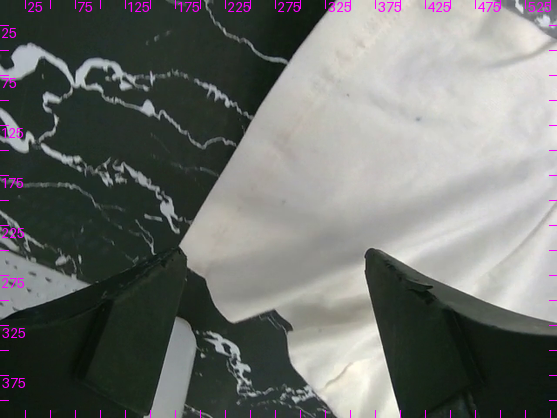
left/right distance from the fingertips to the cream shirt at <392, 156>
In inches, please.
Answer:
Right: 2.0 in.
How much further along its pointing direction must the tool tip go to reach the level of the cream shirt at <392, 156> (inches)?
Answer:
1.4 in.
